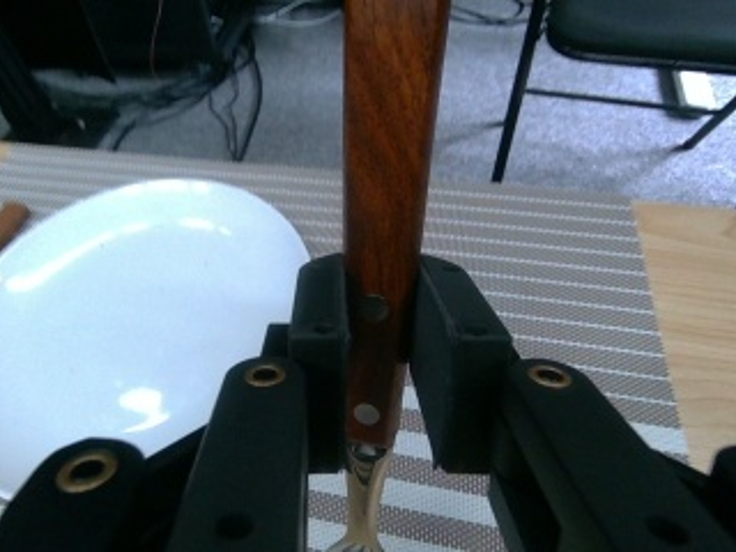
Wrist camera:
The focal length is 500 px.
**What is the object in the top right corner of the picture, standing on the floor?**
It is a chair with a dark seat and thin black legs.

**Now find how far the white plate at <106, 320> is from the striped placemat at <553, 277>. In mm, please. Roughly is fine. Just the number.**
252

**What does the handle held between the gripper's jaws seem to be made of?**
Reddish-brown wood with metal rivets.

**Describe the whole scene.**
A black gripper holds a utensil upright by its wooden handle over a table covered with a striped placemat. A shiny white plate sits on the left. Beyond the table, there is a gray carpeted floor with tangled cables and a dark chair.

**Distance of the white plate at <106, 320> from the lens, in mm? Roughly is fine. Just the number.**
270

